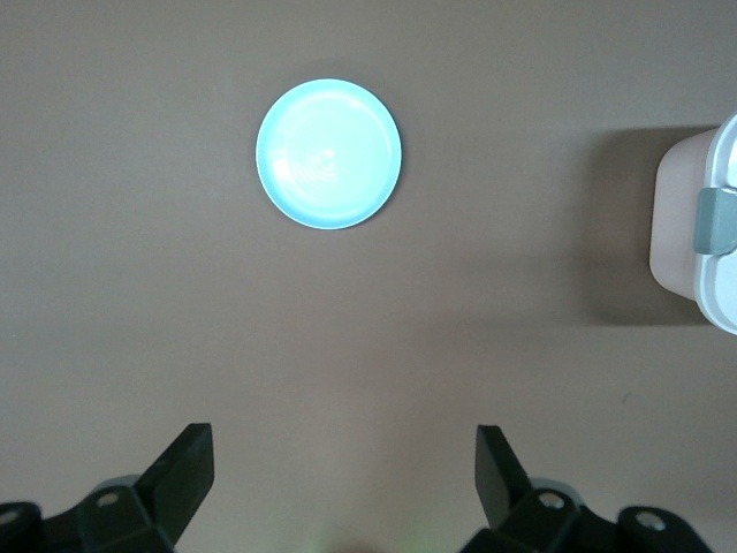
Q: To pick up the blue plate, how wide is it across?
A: About 18.5 cm across.
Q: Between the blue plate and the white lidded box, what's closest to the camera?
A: The white lidded box is the nearer one.
